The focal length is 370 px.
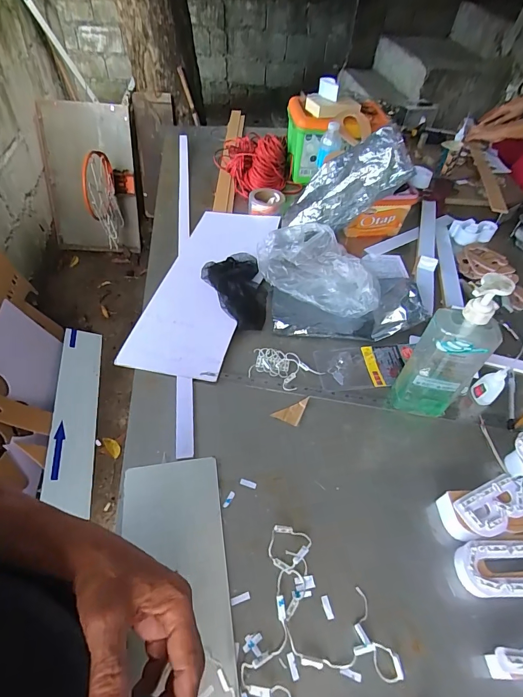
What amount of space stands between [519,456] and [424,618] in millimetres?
289

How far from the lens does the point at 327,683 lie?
0.429 m

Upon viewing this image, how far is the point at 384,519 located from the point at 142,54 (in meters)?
2.116

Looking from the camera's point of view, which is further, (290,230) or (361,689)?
(290,230)

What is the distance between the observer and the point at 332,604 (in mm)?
478

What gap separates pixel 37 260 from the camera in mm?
1818

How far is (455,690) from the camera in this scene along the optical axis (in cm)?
43.2

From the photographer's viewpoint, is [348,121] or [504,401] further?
[348,121]

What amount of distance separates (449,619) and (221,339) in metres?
0.556

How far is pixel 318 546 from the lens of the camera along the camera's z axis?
521mm

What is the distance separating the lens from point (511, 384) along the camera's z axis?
28.74 inches

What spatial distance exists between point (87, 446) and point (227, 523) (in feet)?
3.387

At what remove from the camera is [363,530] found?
53.7cm

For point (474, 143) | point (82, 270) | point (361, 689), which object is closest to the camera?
point (361, 689)

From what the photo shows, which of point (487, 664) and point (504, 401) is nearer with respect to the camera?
point (487, 664)

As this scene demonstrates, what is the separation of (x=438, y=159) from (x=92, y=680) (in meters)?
1.520

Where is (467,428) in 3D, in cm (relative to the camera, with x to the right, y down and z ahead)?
(37.0, 14.3, 66.1)

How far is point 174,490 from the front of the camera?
1.817 ft

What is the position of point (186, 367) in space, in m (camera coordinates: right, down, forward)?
(-0.141, 0.036, 0.696)

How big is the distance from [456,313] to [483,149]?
4.314 feet

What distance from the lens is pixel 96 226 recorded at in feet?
6.587

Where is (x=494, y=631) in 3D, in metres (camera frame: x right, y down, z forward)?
(0.304, 0.370, 0.482)

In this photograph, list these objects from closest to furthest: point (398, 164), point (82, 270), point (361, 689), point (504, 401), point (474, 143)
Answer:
1. point (361, 689)
2. point (504, 401)
3. point (398, 164)
4. point (474, 143)
5. point (82, 270)
